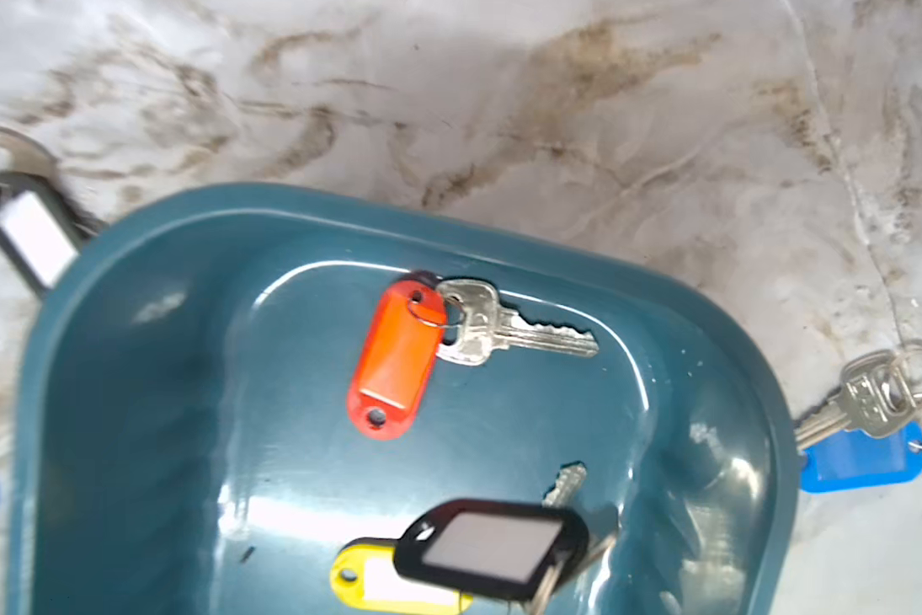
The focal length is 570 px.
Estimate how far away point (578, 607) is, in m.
0.197
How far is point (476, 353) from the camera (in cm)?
17.8
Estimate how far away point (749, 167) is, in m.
0.175
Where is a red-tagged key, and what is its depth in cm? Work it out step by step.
Pixel: (407, 326)
Opposite edges: (371, 437), (422, 283)
Span in the image = √((422 - 371)² + (437 - 283)²) = 162 px
Real span ≈ 4.9 cm
Distance from the camera = focal length · real span / span in the image = 570 · 4.9 / 162 = 17.2 cm
